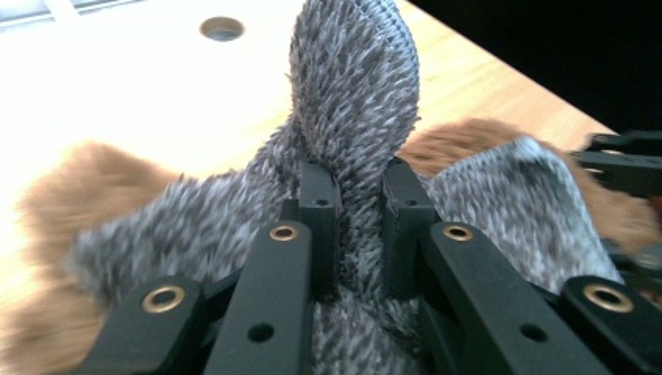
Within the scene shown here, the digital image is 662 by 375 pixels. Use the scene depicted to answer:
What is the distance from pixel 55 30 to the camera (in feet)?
1.08

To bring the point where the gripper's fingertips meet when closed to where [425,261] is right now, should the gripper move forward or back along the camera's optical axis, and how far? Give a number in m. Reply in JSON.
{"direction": "back", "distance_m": 0.027}

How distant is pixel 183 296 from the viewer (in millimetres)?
61

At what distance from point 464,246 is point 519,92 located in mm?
377

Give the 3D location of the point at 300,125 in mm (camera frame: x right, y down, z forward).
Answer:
(-10, -20, 109)

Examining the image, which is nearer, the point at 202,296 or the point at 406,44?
the point at 202,296

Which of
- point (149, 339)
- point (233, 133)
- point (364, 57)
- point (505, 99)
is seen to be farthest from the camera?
point (505, 99)

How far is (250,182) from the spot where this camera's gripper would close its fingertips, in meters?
0.03

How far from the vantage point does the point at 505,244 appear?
104 millimetres

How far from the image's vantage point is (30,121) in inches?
10.38

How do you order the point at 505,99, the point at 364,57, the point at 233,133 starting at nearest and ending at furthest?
the point at 364,57, the point at 233,133, the point at 505,99

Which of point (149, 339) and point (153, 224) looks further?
point (153, 224)

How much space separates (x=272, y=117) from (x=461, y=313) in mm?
267

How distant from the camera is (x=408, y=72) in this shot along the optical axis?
0.315 ft

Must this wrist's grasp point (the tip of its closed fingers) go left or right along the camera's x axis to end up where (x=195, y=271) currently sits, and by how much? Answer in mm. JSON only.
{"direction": "left", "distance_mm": 43}

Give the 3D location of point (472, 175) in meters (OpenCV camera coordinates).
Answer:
(0.053, -0.005, 0.126)

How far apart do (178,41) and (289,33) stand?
0.12 metres

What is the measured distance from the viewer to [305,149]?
113mm

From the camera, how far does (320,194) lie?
8.8 centimetres

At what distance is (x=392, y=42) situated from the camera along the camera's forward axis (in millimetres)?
94

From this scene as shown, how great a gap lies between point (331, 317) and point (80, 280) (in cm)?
7.2

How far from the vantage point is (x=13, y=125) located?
259 millimetres

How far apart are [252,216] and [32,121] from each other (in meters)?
0.27

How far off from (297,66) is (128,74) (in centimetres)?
28.2

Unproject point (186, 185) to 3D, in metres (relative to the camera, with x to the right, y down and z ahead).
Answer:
(-0.044, -0.001, 0.103)

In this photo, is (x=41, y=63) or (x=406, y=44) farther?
(x=41, y=63)

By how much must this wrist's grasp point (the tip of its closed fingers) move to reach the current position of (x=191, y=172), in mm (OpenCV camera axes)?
(-111, -7, 149)
